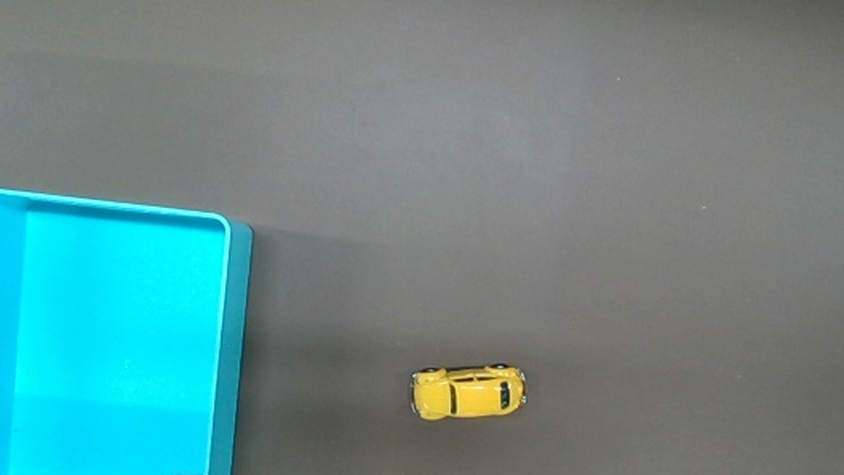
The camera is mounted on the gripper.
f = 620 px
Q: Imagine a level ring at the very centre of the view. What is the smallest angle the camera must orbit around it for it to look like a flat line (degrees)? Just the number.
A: 89
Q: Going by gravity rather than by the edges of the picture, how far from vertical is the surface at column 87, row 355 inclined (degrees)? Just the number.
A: 89
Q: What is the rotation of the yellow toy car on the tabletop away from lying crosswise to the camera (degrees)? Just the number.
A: 2
